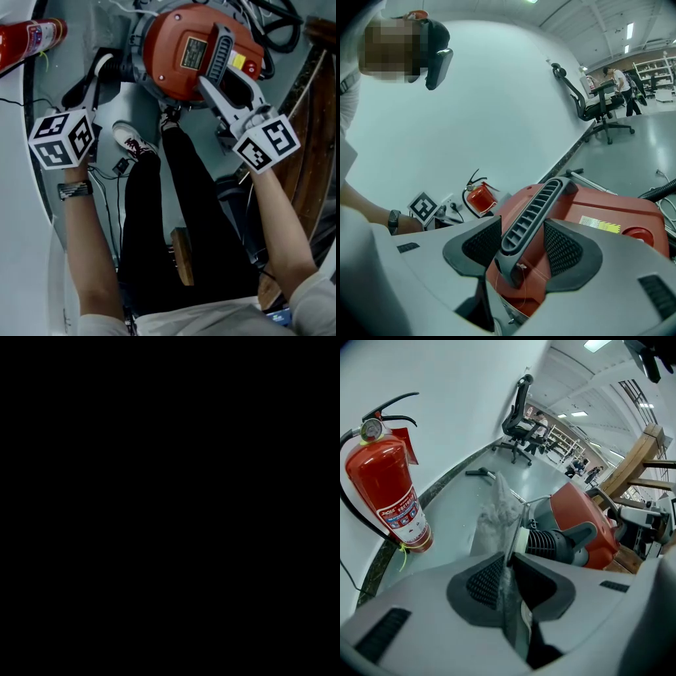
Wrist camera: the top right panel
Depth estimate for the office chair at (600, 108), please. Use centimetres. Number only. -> 70.2
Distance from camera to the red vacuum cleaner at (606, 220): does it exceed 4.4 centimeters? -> Yep
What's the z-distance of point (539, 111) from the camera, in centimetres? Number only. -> 84.0
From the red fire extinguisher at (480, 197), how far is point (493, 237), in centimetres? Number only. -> 44.6
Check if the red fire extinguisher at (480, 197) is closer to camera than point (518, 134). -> Yep
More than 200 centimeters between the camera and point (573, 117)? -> Nope
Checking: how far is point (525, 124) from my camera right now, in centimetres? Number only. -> 77.3
